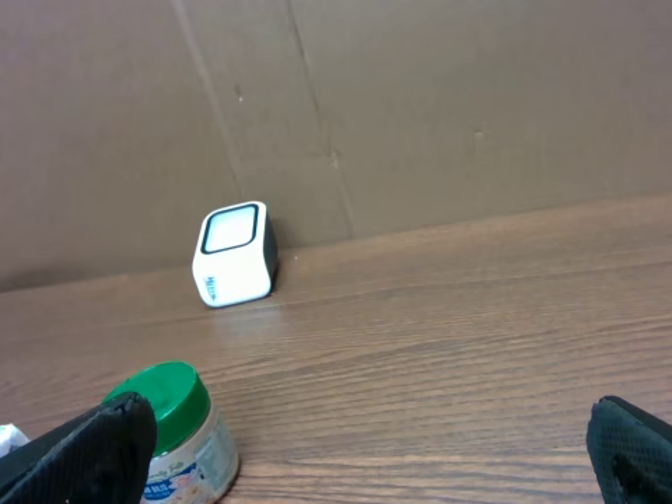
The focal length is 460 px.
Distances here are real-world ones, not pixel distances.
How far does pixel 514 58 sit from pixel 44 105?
2.112 ft

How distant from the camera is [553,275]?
0.436 metres

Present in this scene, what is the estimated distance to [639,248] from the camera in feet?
1.429

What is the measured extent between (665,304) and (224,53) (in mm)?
553

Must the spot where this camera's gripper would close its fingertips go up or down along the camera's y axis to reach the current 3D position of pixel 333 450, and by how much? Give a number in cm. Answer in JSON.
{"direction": "down", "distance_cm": 10.6}

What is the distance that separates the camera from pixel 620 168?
1.727 feet

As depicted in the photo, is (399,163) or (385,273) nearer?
(385,273)

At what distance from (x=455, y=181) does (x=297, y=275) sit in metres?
0.239

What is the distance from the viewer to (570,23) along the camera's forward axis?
47.2cm

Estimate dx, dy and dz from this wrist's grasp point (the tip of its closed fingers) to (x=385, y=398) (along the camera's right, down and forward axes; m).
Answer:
(0.032, 0.080, 0.258)

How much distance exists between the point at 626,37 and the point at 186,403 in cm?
55.1

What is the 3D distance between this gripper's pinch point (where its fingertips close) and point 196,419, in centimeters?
22.8

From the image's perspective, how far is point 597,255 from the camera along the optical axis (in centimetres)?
44.4

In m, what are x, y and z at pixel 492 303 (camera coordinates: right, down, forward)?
(0.150, 0.049, 0.424)

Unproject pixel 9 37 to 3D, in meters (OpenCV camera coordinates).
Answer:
(-0.435, -0.288, 0.640)

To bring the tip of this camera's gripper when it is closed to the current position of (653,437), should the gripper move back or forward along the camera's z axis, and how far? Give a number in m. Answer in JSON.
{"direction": "back", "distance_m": 0.025}

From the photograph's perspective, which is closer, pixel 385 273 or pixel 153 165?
pixel 385 273

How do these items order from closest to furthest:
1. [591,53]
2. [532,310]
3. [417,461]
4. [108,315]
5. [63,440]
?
[63,440]
[417,461]
[532,310]
[591,53]
[108,315]

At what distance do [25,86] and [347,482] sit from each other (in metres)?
0.693

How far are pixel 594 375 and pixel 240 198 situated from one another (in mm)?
512

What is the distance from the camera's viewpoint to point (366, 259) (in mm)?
583

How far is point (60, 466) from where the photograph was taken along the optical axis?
0.236 ft

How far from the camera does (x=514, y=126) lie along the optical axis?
534 millimetres

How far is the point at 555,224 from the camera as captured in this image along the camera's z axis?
1.726 ft

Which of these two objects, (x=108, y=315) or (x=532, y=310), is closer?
(x=532, y=310)

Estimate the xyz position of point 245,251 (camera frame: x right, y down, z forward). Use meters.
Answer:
(-0.105, -0.001, 0.549)

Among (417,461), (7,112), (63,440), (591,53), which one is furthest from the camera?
(7,112)
